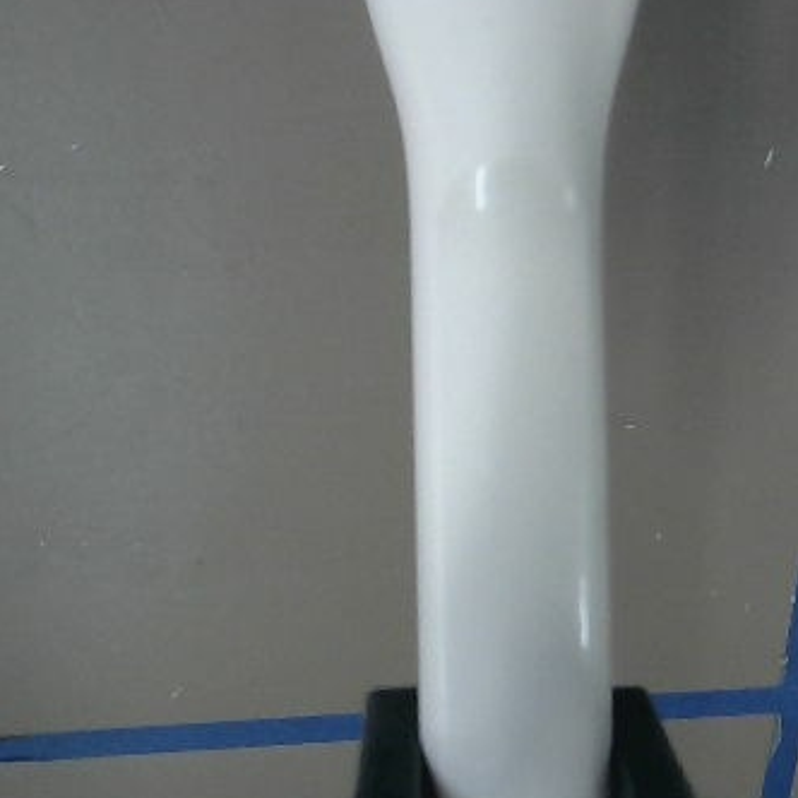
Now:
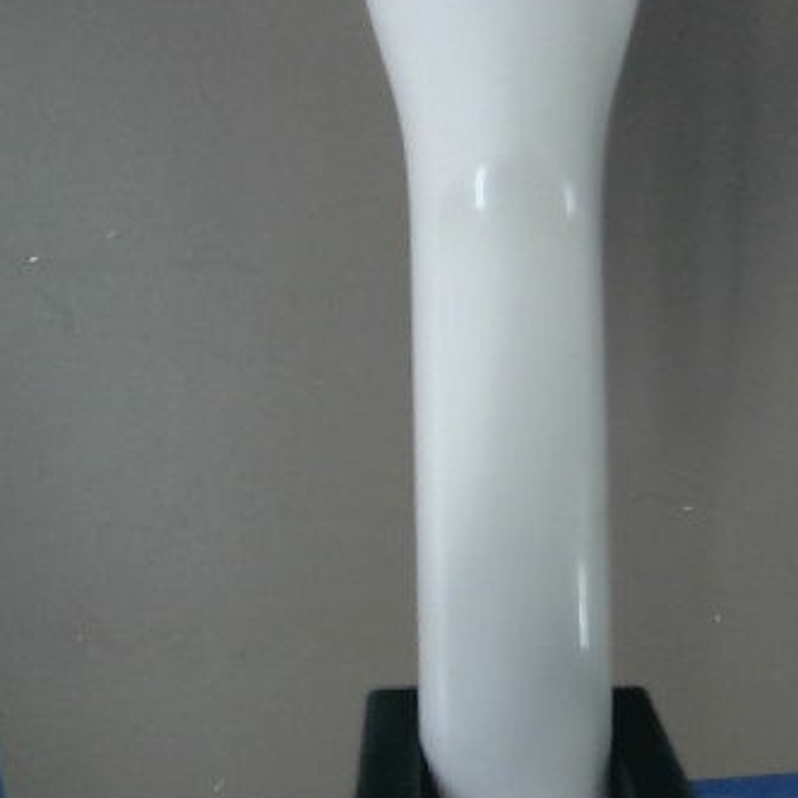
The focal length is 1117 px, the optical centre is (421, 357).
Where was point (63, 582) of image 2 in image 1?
[27, 489]
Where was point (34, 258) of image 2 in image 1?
[0, 168]
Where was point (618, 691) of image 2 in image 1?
on the gripper
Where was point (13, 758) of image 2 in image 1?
out of view
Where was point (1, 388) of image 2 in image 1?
out of view
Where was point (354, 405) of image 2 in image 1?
[309, 319]
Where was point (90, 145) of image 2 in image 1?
[55, 57]
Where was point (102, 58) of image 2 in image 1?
out of view
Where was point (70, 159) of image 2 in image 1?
[36, 71]
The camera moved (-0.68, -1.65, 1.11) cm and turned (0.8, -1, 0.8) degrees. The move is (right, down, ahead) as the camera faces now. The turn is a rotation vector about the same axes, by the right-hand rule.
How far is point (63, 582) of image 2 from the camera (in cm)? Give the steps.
Same point in image 1: (27, 489)
Lens distortion: small
Without the rotation = (27, 489) rotated by (-0.8, 1, -0.8) degrees = (50, 509)
Shift in y = 509 - 582 = -73 px
Pixels from centre = 509 - 357 = 152 px
Depth = (focal length * move down - pixels from centre * move ahead) / shift = (1117 * (-1.65) - 152 * 1.11) / (-73) = (-1843.05 - 168.72) / (-73) = -2011.77 / (-73) = 27.6 cm
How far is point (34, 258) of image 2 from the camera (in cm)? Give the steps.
Same point in image 1: (0, 168)
Lens distortion: small
Without the rotation = (0, 168) rotated by (-0.8, 1, -0.8) degrees = (21, 191)
Shift in y = 191 - 258 = -67 px
Pixels from centre = 191 - 357 = -166 px
Depth = (focal length * move down - pixels from centre * move ahead) / shift = (1117 * (-1.65) - (-166) * 1.11) / (-67) = (-1843.05 - (-184.26)) / (-67) = -1658.79 / (-67) = 24.8 cm
